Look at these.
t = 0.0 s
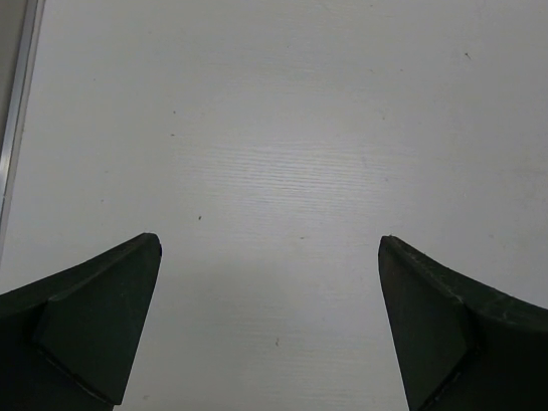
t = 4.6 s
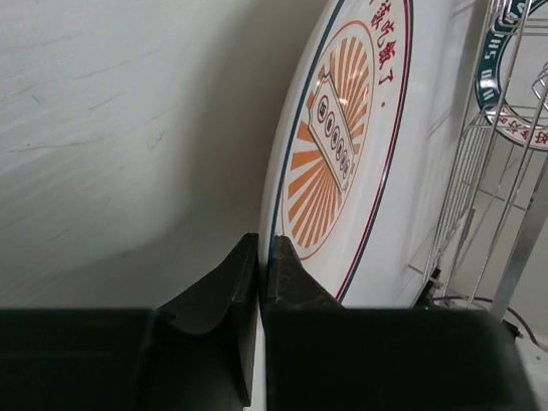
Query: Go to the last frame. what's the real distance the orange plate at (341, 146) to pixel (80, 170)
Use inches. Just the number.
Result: 5.2
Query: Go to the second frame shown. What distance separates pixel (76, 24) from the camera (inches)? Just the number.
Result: 3.4
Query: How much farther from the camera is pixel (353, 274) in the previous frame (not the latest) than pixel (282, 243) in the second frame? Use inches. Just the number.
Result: 11.2
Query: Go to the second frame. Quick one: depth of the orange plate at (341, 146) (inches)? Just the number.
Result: 7.9
